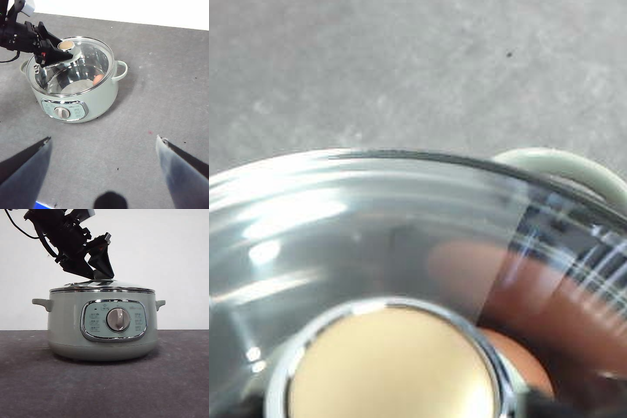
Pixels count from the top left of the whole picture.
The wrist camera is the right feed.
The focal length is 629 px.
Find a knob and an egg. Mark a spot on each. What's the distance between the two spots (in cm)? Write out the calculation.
Knob: at (391, 400), depth ≈ 11.4 cm
Egg: at (523, 358), depth ≈ 22.7 cm
Gap across the image ≈ 4.7 cm
Depth gap = 22.7 - 11.4 = 11.3 cm
Total distance = √(gap across the image² + depth gap²) = √(4.7² + 11.3²) = 12.2 cm
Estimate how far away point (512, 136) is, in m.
0.43
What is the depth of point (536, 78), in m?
0.46
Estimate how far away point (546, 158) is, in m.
0.26
